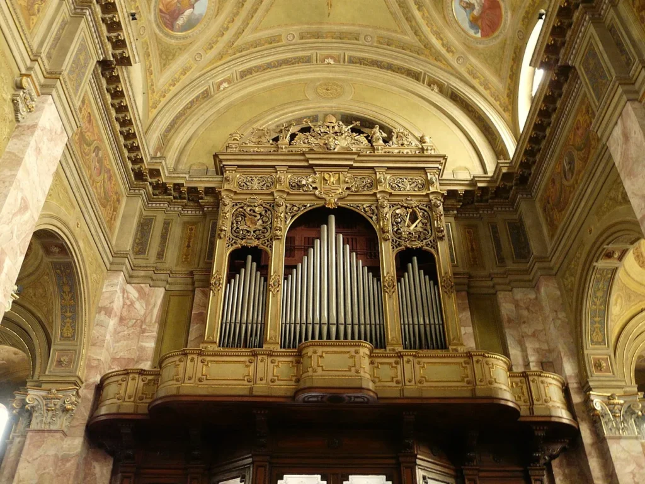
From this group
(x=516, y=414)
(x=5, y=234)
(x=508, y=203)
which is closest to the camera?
(x=5, y=234)

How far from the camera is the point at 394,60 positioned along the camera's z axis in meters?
18.5

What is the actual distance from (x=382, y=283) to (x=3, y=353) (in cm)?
1160

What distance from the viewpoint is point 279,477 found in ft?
35.8

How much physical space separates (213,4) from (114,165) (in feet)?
20.0

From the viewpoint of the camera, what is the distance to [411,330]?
12.5m

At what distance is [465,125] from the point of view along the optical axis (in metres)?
17.4

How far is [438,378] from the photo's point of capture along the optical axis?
35.9 feet

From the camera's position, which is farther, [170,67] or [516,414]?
[170,67]

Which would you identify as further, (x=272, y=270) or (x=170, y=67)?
(x=170, y=67)

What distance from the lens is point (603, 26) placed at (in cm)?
1073

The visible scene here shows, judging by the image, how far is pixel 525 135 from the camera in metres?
13.9

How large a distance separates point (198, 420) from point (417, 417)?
3957mm

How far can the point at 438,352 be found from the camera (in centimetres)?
1125

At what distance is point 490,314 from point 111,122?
952 cm

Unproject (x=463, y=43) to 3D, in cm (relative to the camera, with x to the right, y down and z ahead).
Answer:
(405, -569, 1739)

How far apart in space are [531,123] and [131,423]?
34.1ft

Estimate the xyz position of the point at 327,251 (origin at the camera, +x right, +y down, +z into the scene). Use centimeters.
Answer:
(11, 22, 1376)

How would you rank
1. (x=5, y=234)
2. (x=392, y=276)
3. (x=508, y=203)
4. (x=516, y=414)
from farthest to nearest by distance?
1. (x=508, y=203)
2. (x=392, y=276)
3. (x=516, y=414)
4. (x=5, y=234)

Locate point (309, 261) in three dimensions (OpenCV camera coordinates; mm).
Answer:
(-289, 445, 13609)

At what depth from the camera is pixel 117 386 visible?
11.5m

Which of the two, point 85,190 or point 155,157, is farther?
point 155,157

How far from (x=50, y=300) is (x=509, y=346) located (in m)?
9.86
